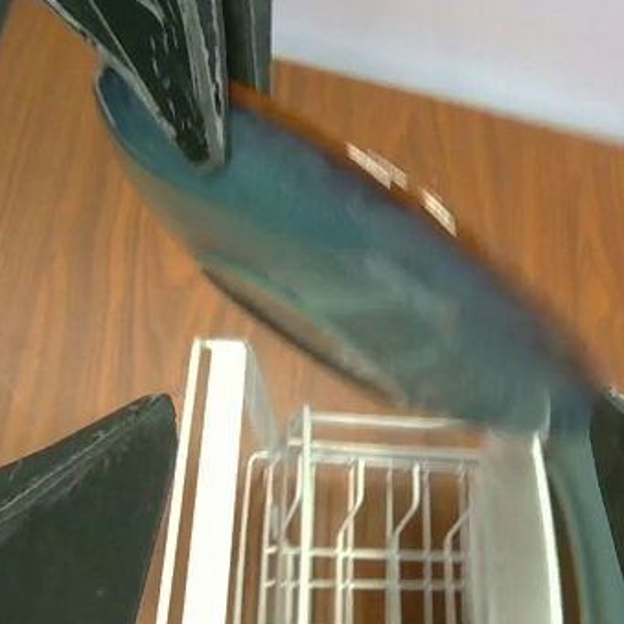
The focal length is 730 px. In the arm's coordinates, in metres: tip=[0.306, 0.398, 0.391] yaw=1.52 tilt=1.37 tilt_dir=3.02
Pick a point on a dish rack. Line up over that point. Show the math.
Dish rack: pixel (359, 597)
Where the gripper would land: (194, 605)
Gap right in the image ≈ 0.105 m
Gap up in the image ≈ 0.007 m
Image right, in the arm's axes = (cos(yaw), sin(yaw)) = (cos(1.52), sin(1.52)) = (0.051, 0.999)
Image up, in the arm's axes = (-sin(yaw), cos(yaw)) = (-0.999, 0.051)
Move = gap right × image right + gap up × image up = 0.105 × (0.051, 0.999) + 0.007 × (-0.999, 0.051) = (-0.002, 0.105) m
Goal = tip + move = (0.306, 0.398) + (-0.002, 0.105) = (0.304, 0.503) m
Distance to move = √((-0.002)² + 0.105²) = 0.105 m
Lined up to begin with (within 0.02 m)? 0.105 ≥ 0.02, so no
